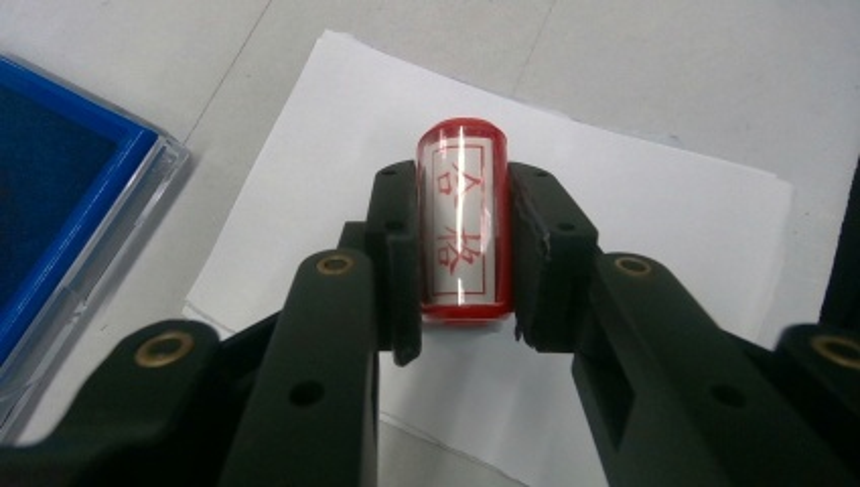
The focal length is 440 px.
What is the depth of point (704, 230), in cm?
13.4
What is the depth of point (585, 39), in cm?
15.0
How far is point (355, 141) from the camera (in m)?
0.14
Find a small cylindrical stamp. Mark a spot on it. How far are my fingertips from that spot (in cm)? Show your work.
Where the fingertips would meet: pixel (449, 224), depth ≈ 10.8 cm
Small cylindrical stamp: pixel (463, 145), depth ≈ 10.3 cm
Forward = object depth - fingertip depth = 10.3 - 10.8 = -0.5 cm
Right of the fingertips ≈ 0.3 cm
Down from the fingertips ≈ -1.8 cm
Total distance = √(forward² + right² + down²) = √((-0.5)² + 0.3² + (-1.8)²) = 1.9 cm
